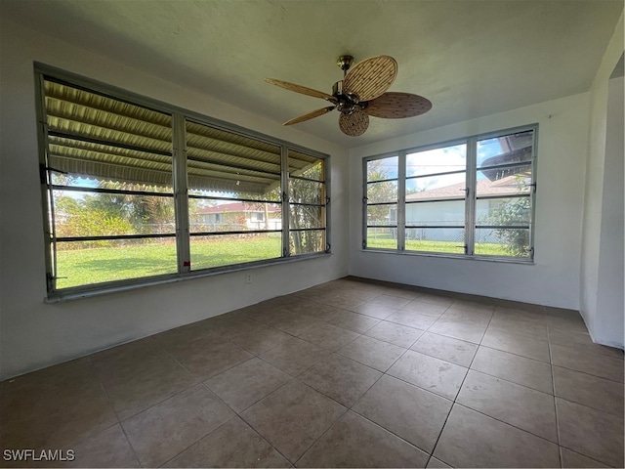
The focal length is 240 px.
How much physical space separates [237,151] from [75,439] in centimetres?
321

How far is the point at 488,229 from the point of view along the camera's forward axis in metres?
3.78

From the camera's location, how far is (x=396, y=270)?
4.71 metres

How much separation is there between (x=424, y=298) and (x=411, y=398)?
2.34m

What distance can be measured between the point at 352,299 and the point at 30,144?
386cm

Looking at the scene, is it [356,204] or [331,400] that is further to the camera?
[356,204]

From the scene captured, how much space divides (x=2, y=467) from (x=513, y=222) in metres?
5.29

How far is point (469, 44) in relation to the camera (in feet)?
6.98

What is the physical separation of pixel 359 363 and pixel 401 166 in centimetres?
370

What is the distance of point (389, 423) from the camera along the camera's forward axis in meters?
1.46

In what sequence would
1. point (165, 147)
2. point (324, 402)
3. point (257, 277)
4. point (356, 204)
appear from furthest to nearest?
point (356, 204) > point (257, 277) > point (165, 147) > point (324, 402)

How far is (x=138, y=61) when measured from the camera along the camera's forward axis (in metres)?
2.35

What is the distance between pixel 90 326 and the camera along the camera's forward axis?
2.28 m

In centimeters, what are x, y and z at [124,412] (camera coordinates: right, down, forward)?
(-121, 115, 157)

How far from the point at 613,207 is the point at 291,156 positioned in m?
3.89

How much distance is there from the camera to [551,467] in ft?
3.89

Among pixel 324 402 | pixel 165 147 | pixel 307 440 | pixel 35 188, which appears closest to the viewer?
pixel 307 440

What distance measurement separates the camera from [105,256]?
243 centimetres

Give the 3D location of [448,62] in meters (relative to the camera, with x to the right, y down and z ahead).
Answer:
(1.33, -1.68, 2.36)

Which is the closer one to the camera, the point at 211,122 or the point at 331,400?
the point at 331,400

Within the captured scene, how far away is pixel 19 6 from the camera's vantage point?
5.73 feet

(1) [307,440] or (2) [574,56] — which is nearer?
(1) [307,440]

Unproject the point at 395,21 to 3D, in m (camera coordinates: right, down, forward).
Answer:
(0.65, -1.65, 1.88)
